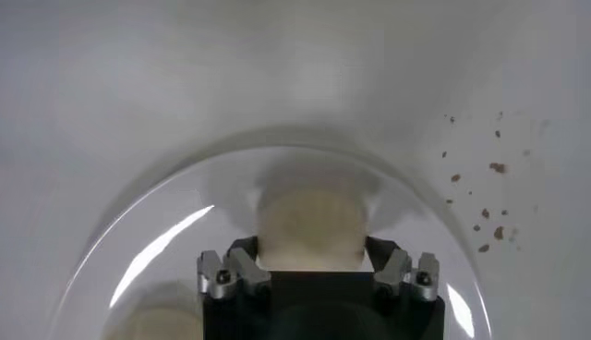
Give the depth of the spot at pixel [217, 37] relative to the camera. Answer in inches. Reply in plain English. The spot at pixel [217, 37] sits about 9.9 inches away.
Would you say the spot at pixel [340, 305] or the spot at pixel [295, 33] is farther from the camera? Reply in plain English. The spot at pixel [295, 33].
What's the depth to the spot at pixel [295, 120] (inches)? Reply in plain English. About 9.9 inches.
